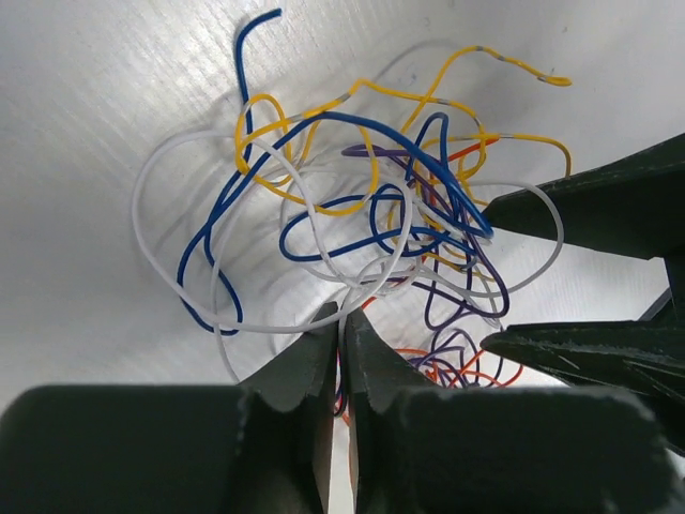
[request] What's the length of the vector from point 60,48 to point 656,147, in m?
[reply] 0.17 metres
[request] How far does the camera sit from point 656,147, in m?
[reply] 0.14 metres
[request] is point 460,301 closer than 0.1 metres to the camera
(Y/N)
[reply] N
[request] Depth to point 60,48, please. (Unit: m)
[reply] 0.10 metres
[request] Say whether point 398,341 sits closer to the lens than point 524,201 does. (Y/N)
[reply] N
